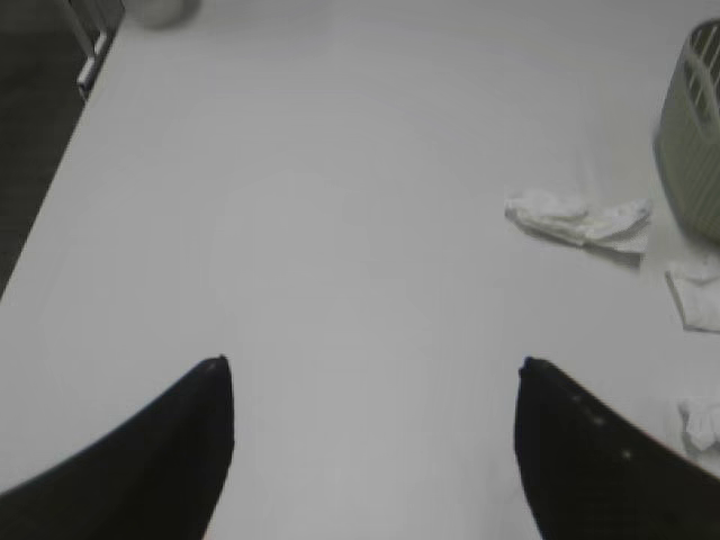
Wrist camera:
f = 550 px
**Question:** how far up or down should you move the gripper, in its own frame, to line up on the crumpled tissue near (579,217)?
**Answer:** It's 4.8 cm down in the gripper's frame.

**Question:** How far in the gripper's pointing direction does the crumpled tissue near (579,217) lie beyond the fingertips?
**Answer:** The crumpled tissue near (579,217) is 30.2 cm ahead.

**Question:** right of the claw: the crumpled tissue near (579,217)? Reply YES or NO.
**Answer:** YES

